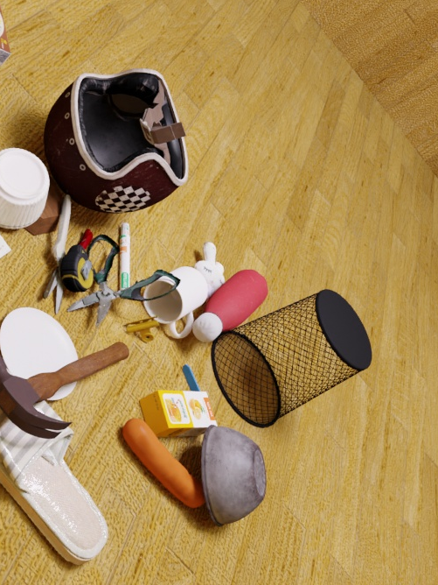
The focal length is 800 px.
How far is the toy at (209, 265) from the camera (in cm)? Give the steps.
Opposite edges: (203, 244), (219, 287)
True size across the line of sight: about 8.4 cm
Apparent size = sqrt((219 - 203)^2 + (287 - 244)^2) = 46 px
Depth = focal length * true size / apparent size = 800 * 8.4 / 46 = 146.1 cm
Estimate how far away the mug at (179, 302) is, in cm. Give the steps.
Opposite edges: (194, 267), (163, 330)
True size across the line of sight: about 11.6 cm
Apparent size = sqrt((194 - 163)^2 + (330 - 267)^2) = 70 px
Depth = focal length * true size / apparent size = 800 * 11.6 / 70 = 132.6 cm
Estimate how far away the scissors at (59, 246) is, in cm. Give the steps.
Opposite edges: (66, 194), (54, 312)
True size across the line of sight: about 18.0 cm
Apparent size = sqrt((66 - 54)^2 + (312 - 194)^2) = 119 px
Depth = focal length * true size / apparent size = 800 * 18.0 / 119 = 121.0 cm
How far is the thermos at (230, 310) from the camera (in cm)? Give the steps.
Opposite edges: (261, 274), (197, 339)
True size across the line of sight: about 15.7 cm
Apparent size = sqrt((261 - 197)^2 + (339 - 274)^2) = 91 px
Depth = focal length * true size / apparent size = 800 * 15.7 / 91 = 138.0 cm
